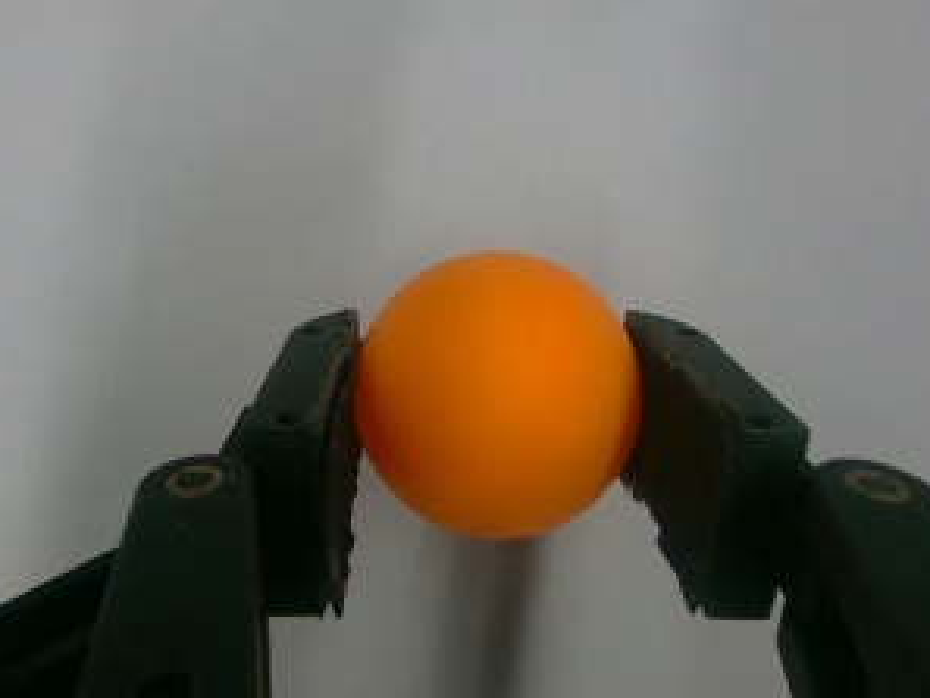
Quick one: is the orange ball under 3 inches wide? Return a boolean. True
